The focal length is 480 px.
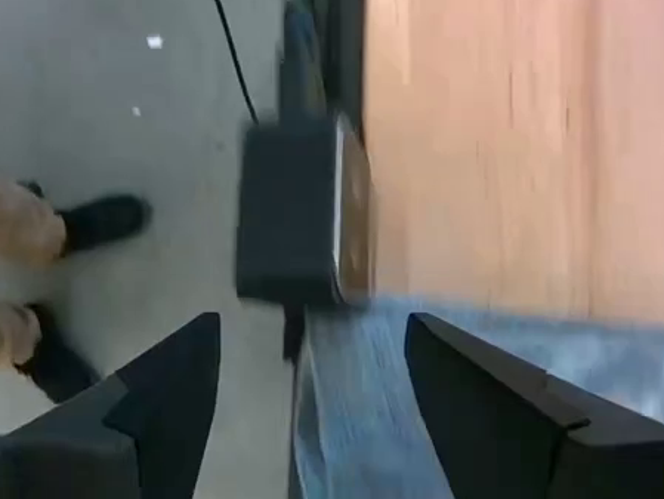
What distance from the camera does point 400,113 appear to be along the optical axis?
6.52 inches

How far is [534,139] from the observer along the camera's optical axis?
0.518 feet

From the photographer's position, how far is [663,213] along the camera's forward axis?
0.488ft

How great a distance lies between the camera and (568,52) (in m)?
0.16

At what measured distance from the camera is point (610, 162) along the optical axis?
6.04 inches

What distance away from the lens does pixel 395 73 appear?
0.552ft

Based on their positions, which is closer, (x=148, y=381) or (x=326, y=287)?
(x=148, y=381)

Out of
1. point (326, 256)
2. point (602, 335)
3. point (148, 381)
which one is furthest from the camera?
point (602, 335)

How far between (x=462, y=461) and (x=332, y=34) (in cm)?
14.6

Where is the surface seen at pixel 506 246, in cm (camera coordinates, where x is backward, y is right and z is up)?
(-15.3, 5.3, 0.1)

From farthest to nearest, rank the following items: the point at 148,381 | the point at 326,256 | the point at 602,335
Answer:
the point at 602,335, the point at 326,256, the point at 148,381

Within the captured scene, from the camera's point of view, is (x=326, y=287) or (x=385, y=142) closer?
(x=326, y=287)

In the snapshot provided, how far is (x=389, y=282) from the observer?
156 millimetres

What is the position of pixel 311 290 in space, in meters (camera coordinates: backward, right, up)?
(-0.113, -0.005, -0.010)

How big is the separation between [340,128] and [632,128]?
0.10 metres

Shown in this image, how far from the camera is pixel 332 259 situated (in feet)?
0.35

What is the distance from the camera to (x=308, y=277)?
108mm

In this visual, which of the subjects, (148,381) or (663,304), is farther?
(663,304)

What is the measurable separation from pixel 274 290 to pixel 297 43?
7.1 cm

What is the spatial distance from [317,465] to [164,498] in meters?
0.09

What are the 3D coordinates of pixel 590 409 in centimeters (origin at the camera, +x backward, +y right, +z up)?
(-6.8, 3.5, -2.2)

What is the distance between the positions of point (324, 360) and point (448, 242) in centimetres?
5.4

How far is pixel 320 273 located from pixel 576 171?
3.72 inches
